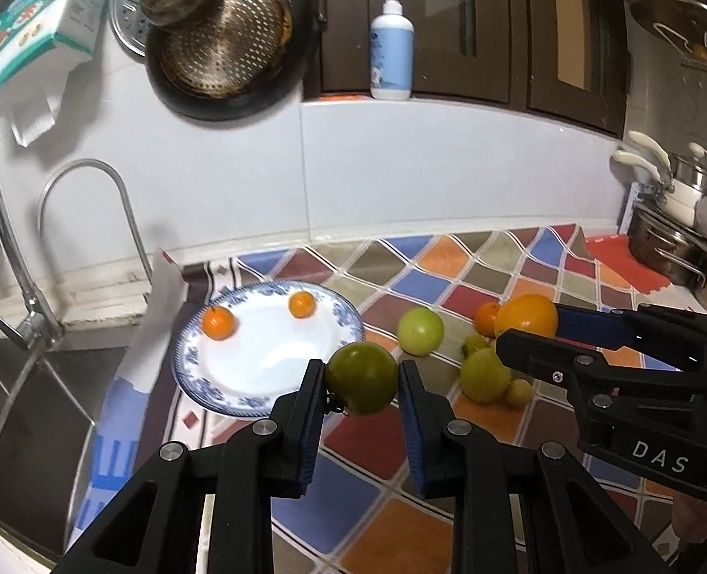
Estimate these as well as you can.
1. the depth at point column 257, row 120?
[A] 0.245 m [B] 0.536 m [C] 0.362 m
[C]
2. Please give distance of point column 177, row 197 from point column 387, row 550.
[A] 1.053 m [B] 0.480 m
[B]
3. How much distance separates the camera from point column 402, row 127?
[A] 0.224 m [B] 0.402 m
[B]
4. Could you estimate how far point column 618, row 176 is from the camera?
[A] 0.499 m [B] 0.241 m [C] 0.116 m [D] 0.056 m
[A]
5. If you stretched a string from point column 291, row 425 straight to point column 402, row 127, how long would it be?
[A] 0.425 m [B] 0.834 m
[A]
6. Compare point column 291, row 425 with point column 387, row 550: which one is closer to the camera?
[A] point column 291, row 425 [B] point column 387, row 550
[A]
7. Where along the depth axis is point column 151, row 339, counting from the camera?
[A] 0.323 m [B] 0.151 m
[A]
8. Tell me if point column 177, row 197 is nearer to the camera than 0.17 m.
[A] No [B] Yes
[A]
